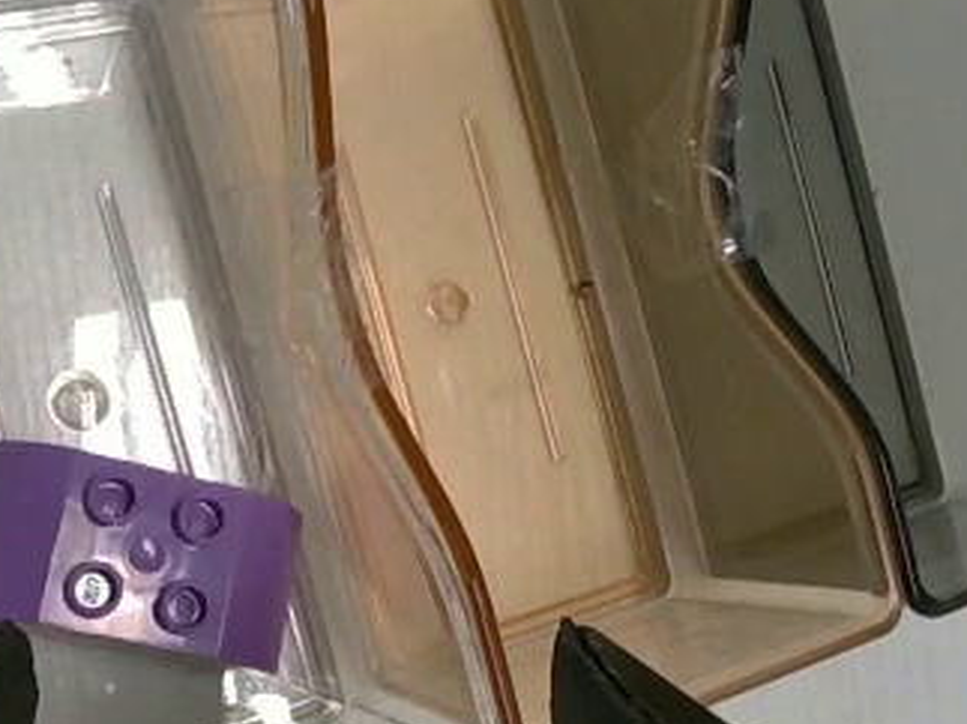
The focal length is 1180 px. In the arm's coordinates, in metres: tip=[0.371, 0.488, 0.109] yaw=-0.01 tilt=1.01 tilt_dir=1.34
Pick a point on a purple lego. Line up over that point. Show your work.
Purple lego: at (88, 545)
Spot straight below the gripper: (185, 639)
Error right in the image ≈ -0.017 m
Error up in the image ≈ 0.016 m
Image right, in the arm's axes = (cos(yaw), sin(yaw)) = (cos(-0.01), sin(-0.01)) = (1.000, -0.010)
Image up, in the arm's axes = (-sin(yaw), cos(yaw)) = (0.010, 1.000)
Move = error right × image right + error up × image up = -0.017 × (1.000, -0.010) + 0.016 × (0.010, 1.000) = (-0.017, 0.016) m
Target = tip + move = (0.371, 0.488) + (-0.017, 0.016) = (0.354, 0.504) m
Length of the move = √((-0.017)² + 0.016²) = 0.023 m
Lined up before the move (within 0.02 m)? 0.023 ≥ 0.02, so no
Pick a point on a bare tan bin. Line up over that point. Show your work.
Bare tan bin: at (660, 480)
Spot straight below the gripper: (185, 639)
Error right in the image ≈ 0.113 m
Error up in the image ≈ 0.035 m
Image right, in the arm's axes = (cos(yaw), sin(yaw)) = (cos(-0.01), sin(-0.01)) = (1.000, -0.010)
Image up, in the arm's axes = (-sin(yaw), cos(yaw)) = (0.010, 1.000)
Move = error right × image right + error up × image up = 0.113 × (1.000, -0.010) + 0.035 × (0.010, 1.000) = (0.113, 0.034) m
Target = tip + move = (0.371, 0.488) + (0.113, 0.034) = (0.484, 0.522) m
Length of the move = √(0.113² + 0.034²) = 0.118 m
Lined up before the move (within 0.02 m)? 0.118 ≥ 0.02, so no
